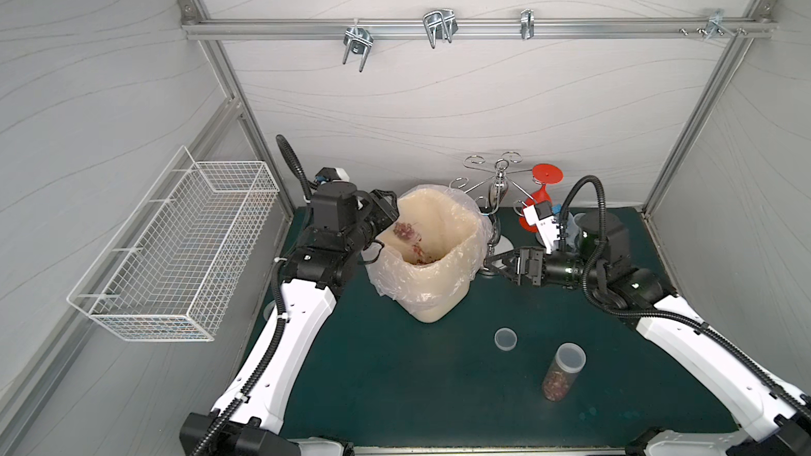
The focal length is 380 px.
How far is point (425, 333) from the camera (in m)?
0.965
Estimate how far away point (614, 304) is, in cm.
53.9
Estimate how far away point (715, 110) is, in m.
0.968
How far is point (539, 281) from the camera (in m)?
0.614
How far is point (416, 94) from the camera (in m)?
0.962
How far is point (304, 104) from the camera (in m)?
0.986
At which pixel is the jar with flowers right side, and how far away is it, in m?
(570, 358), 0.741 m
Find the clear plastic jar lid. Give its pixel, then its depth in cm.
(505, 339), 94.7 cm
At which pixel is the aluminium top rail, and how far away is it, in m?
(431, 30), 0.777 m
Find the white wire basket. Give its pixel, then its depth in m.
(174, 268), 0.699 m
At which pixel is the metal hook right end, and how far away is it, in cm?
(716, 20), 78.0 cm
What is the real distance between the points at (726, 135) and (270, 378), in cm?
109.5
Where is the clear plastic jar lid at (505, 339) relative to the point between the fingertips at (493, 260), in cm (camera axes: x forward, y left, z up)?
24.8, -5.5, -20.9
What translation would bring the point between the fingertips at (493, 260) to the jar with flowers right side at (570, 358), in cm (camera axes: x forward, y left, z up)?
4.2, -15.6, -19.3
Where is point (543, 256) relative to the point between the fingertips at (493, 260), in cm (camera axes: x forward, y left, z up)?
-7.5, -7.6, 0.9
